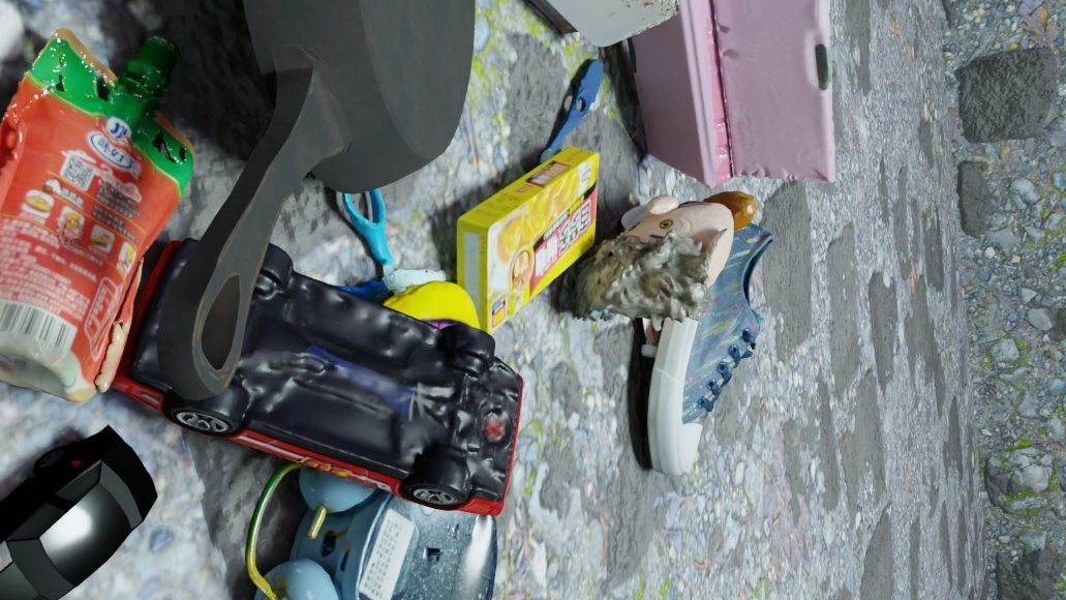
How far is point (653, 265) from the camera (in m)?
0.674
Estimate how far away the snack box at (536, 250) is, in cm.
63.4
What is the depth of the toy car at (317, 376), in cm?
43.3
